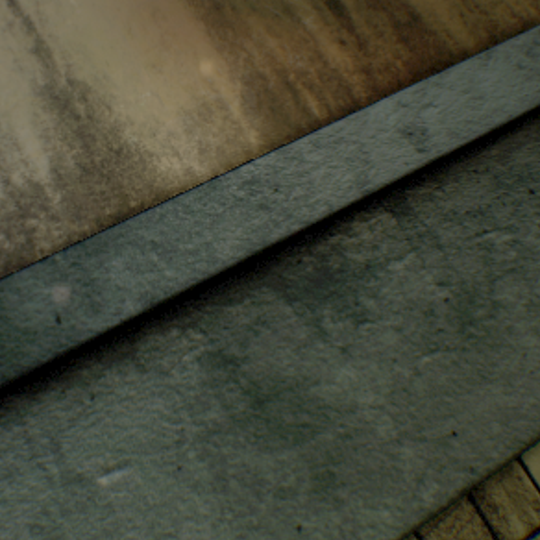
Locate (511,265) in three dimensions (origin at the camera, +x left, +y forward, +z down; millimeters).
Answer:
(-529, 1515, -29)

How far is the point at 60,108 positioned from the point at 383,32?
35.5 inches

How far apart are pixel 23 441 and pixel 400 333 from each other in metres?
0.81

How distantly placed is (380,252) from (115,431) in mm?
692

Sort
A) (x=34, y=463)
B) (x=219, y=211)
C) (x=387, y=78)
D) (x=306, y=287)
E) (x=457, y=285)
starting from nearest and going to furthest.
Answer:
1. (x=34, y=463)
2. (x=219, y=211)
3. (x=306, y=287)
4. (x=457, y=285)
5. (x=387, y=78)

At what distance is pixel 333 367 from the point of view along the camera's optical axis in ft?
4.38

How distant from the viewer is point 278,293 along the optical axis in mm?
1333

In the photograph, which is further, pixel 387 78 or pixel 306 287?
pixel 387 78

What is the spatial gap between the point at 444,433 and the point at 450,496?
4.4 inches

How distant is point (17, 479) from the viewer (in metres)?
1.11

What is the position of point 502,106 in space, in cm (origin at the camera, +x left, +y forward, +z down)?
(-54, 152, -41)

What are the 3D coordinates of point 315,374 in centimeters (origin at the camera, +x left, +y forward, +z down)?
(-8, 132, 20)

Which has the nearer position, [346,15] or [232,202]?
[232,202]

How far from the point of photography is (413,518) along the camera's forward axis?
132 cm

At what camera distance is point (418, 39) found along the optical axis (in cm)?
165

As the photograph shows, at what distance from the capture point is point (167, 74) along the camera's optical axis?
1.41 meters

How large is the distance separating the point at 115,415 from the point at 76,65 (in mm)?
812

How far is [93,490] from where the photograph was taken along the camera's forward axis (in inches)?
45.0

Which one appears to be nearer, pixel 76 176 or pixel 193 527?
pixel 193 527

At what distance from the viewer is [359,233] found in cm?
142

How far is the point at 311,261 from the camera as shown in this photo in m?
1.37

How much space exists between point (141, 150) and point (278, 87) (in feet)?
1.31

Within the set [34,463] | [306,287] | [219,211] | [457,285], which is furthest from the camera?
[457,285]
